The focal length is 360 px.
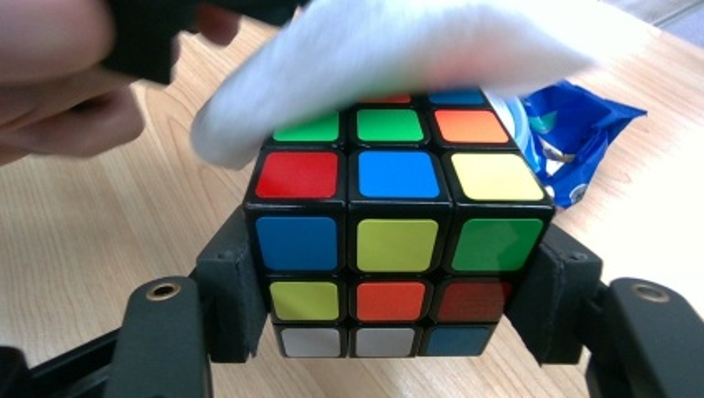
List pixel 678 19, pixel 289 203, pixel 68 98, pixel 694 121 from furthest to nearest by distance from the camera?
pixel 678 19, pixel 694 121, pixel 68 98, pixel 289 203

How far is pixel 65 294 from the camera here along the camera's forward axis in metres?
0.161

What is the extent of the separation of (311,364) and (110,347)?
10.3cm

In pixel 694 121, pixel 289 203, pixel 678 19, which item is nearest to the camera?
pixel 289 203

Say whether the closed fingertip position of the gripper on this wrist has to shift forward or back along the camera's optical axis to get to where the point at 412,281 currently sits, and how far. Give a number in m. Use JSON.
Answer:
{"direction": "back", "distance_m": 0.032}

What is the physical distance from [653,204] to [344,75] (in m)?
0.231

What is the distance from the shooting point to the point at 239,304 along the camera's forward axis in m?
0.070

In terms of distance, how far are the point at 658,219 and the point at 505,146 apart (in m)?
0.206

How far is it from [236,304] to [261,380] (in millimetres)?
94

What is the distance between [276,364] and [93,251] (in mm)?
107

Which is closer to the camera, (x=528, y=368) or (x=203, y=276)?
(x=203, y=276)

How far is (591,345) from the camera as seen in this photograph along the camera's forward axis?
0.224ft

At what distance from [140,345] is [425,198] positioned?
0.053 meters

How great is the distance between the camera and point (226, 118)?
0.105m

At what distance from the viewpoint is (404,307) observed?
0.086m

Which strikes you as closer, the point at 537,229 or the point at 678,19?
the point at 537,229

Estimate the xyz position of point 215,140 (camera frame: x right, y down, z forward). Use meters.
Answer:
(-0.042, -0.018, 0.111)

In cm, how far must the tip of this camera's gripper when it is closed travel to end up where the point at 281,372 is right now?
8.2

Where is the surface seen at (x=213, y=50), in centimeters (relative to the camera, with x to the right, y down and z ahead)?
(-10.8, -11.8, 28.3)

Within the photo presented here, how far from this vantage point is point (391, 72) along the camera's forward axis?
97 millimetres

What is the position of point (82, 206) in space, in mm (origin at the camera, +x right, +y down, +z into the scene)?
(-142, 3, 189)

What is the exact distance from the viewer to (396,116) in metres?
0.089

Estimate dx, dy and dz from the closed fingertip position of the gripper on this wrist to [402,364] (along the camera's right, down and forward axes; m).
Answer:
(0.014, 0.063, 0.042)

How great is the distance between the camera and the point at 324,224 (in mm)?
70

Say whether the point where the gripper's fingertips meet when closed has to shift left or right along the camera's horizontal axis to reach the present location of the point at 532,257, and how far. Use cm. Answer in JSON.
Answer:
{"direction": "right", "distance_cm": 3.0}

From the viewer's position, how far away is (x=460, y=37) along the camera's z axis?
102 mm
